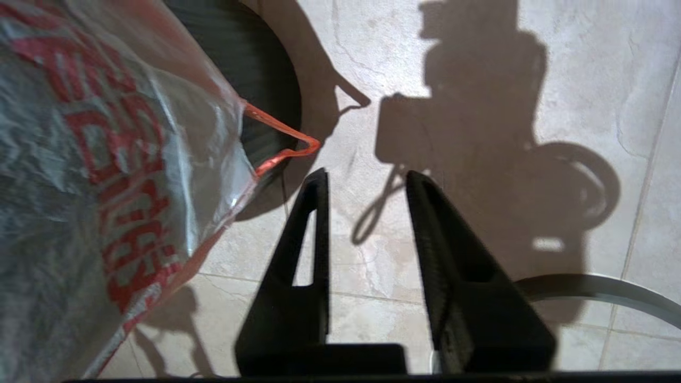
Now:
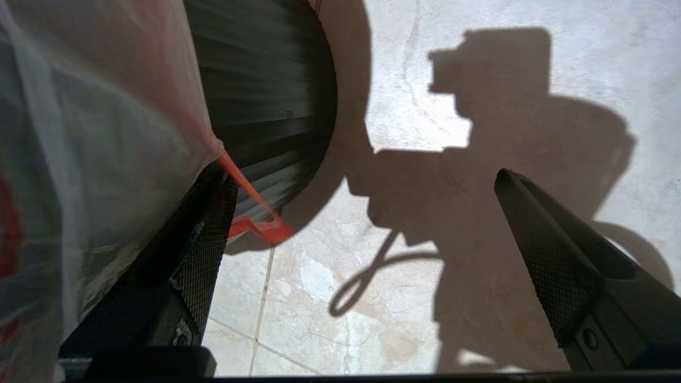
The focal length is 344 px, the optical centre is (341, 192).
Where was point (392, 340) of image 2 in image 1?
[396, 246]
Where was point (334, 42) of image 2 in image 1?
[281, 33]
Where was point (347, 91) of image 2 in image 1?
[302, 67]
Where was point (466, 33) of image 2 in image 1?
out of view
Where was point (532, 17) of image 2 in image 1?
out of view
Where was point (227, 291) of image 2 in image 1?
[263, 253]
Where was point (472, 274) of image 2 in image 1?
[436, 174]
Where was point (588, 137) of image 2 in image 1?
[478, 43]
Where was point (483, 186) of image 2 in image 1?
[420, 104]
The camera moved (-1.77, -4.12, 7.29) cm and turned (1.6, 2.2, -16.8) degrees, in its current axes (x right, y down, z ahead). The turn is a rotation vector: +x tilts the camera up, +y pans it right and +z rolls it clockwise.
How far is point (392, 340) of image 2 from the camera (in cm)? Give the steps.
Same point in image 1: (396, 246)
Lens distortion: small
With the camera's turn undone = (396, 246) rotated by (-1.6, -2.2, 16.8) degrees = (364, 267)
Shift in y = 267 - 340 = -73 px
Pixels from centre = 267 - 192 = 75 px
Depth = (focal length · move down - pixels from centre · move ahead) / shift = (344 · (-4.12) - 75 · 7.29) / (-73) = (-1417.28 - 546.75) / (-73) = -1964.03 / (-73) = 26.9 cm
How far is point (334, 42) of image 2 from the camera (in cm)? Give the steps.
Same point in image 1: (281, 33)
Lens distortion: small
With the camera's turn undone = (281, 33) rotated by (-1.6, -2.2, 16.8) degrees = (315, 31)
Shift in x = 315 - 334 = -19 px
Pixels from centre = 315 - 341 = -26 px
Depth = (focal length · move right - pixels from centre · move ahead) / shift = (344 · (-1.77) - (-26) · 7.29) / (-19) = (-608.88 - (-189.54)) / (-19) = -419.34 / (-19) = 22.1 cm
